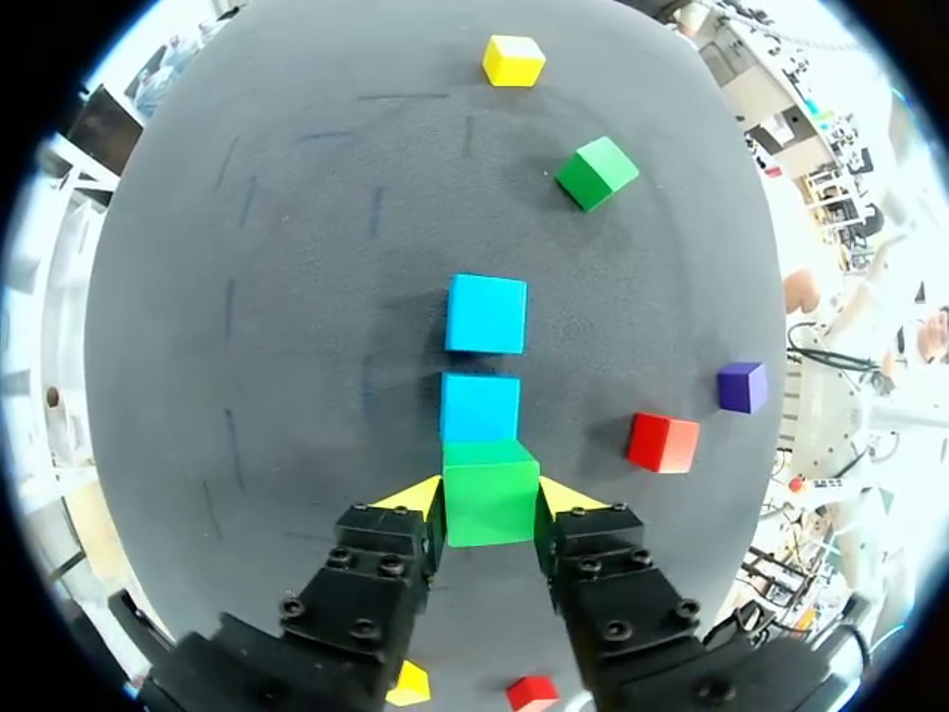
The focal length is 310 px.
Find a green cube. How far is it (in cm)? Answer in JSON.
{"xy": [598, 169], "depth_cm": 13.3}
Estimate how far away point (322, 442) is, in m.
0.14
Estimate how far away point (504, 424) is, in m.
0.12
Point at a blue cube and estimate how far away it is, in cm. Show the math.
Location: (485, 304)
Endpoints: (447, 312), (524, 316)
Span in the image = √((524 − 447)² + (316 − 312)²) = 77 px
Actual span ≈ 3.1 cm
Depth = focal length × actual span / span in the image = 310 × 3.1 / 77 = 12.5 cm
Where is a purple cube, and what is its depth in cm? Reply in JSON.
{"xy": [743, 381], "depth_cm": 16.5}
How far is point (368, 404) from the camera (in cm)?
14.2
